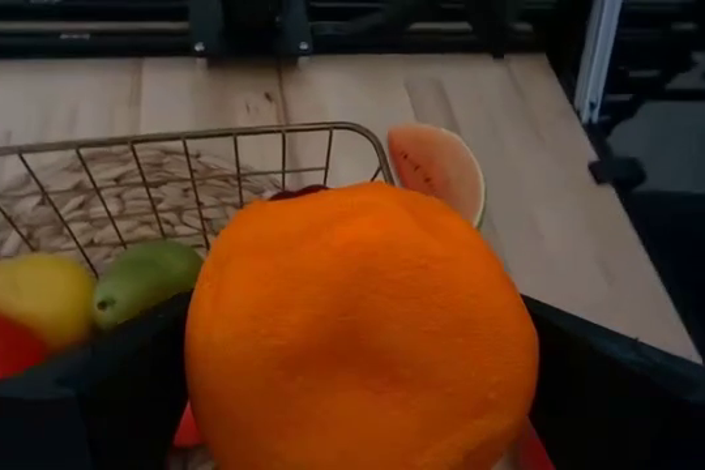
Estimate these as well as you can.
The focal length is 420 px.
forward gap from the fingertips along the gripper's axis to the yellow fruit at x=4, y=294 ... 109 millimetres
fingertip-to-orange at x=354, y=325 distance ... 37 millimetres
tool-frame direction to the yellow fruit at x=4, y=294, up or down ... down
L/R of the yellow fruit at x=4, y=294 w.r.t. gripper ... left
